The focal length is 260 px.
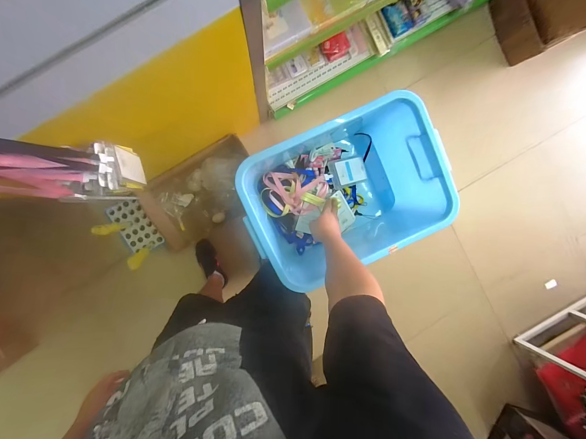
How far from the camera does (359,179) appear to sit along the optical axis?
82.3cm

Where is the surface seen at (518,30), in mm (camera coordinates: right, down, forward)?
(1053, -882, 1200)

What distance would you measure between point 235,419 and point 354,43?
129.7cm

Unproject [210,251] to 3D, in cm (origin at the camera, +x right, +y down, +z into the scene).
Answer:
(-41.3, 16.1, 129.2)

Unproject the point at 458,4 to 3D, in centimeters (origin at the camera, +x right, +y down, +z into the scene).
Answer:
(69.5, -90.7, 108.3)

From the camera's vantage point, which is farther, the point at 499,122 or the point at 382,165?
the point at 499,122

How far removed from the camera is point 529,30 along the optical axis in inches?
45.83

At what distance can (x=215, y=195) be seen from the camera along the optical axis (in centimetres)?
125.0

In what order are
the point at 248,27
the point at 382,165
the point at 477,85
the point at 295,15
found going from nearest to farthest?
the point at 248,27, the point at 295,15, the point at 382,165, the point at 477,85

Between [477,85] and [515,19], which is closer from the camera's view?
[515,19]

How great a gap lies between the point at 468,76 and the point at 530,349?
5.077 feet

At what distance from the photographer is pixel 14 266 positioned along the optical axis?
1351 mm

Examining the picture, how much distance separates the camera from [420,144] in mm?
634

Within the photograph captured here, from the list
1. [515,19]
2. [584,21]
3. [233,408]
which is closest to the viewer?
[233,408]

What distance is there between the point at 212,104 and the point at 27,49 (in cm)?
59.6

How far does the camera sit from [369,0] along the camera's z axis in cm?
76.7

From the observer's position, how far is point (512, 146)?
57.90 inches

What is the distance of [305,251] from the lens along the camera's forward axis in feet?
2.784

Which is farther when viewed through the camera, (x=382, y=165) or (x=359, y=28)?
(x=359, y=28)

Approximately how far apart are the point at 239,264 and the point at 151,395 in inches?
39.84

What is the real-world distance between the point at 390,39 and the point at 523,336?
175.3cm

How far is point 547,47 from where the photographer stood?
45.75 inches

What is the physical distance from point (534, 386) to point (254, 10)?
7.324 ft
